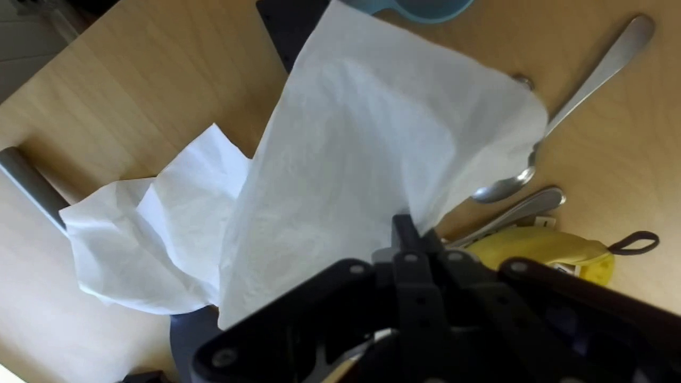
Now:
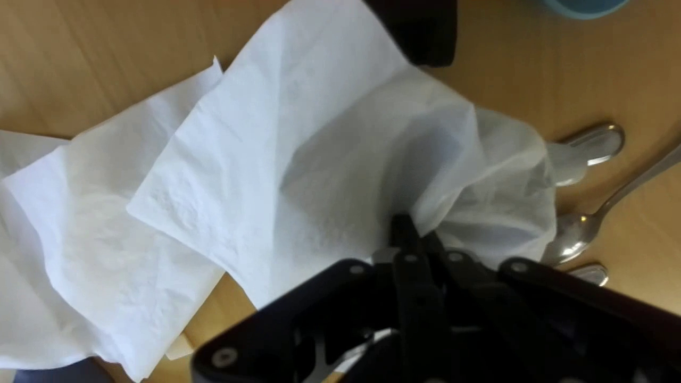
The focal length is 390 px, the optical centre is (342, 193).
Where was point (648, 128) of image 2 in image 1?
[556, 69]
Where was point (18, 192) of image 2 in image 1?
[143, 213]
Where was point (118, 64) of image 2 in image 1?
[173, 128]
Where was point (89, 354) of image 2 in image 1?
[207, 303]
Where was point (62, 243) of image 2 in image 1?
[171, 237]
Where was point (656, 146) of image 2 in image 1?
[569, 80]
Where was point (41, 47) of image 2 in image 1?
[133, 129]
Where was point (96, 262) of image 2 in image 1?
[192, 245]
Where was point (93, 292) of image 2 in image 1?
[195, 263]
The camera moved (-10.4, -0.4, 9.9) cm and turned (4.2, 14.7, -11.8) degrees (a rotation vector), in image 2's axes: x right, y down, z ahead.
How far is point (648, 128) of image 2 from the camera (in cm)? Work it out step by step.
Same point in image 1: (556, 69)
Lens distortion: small
Without the rotation = (556, 69) rotated by (-4.2, -14.7, 11.8) degrees = (453, 142)
Shift in x = 453 - 648 = -195 px
Pixels from centre = 453 - 342 = 111 px
Depth = (focal length * move right - pixels from centre * move ahead) / shift = (390 * (-10.4) - 111 * 9.9) / (-195) = (-4056 - 1098.9) / (-195) = -5154.9 / (-195) = 26.4 cm
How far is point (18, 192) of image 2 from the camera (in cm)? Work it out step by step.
Same point in image 1: (143, 213)
Lens distortion: small
Without the rotation = (143, 213) rotated by (-4.2, -14.7, 11.8) degrees = (-9, 187)
Shift in x = -9 - 18 = -27 px
Pixels from centre = -9 - 342 = -351 px
Depth = (focal length * move right - pixels from centre * move ahead) / shift = (390 * (-10.4) - (-351) * 9.9) / (-27) = (-4056 - (-3474.9)) / (-27) = -581.1 / (-27) = 21.5 cm
